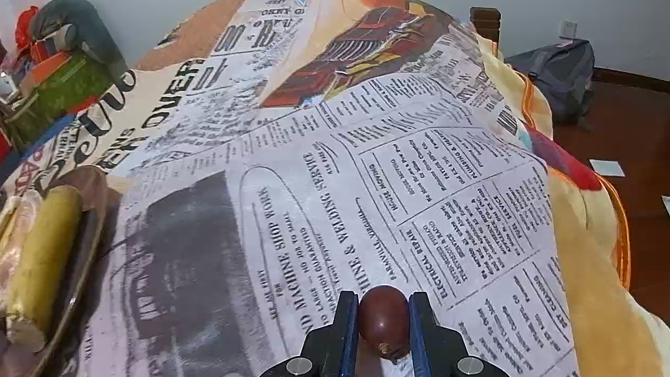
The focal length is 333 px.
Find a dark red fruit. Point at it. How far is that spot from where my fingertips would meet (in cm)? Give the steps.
Where the fingertips would meet: at (381, 314), depth ~ 12.9 cm
Dark red fruit: at (384, 321), depth ~ 11.2 cm
Ahead = object depth - fingertip depth = 11.2 - 12.9 = -1.7 cm
Right of the fingertips ~ 0.1 cm
Down from the fingertips ~ -0.2 cm
Total distance = sqrt(ahead**2 + right**2 + down**2) = sqrt((-1.7)**2 + 0.1**2 + (-0.2)**2) = 1.7 cm
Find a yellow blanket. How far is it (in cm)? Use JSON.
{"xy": [604, 297], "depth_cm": 13.8}
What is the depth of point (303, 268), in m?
0.14
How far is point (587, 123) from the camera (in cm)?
111.1
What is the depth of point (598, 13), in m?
1.06
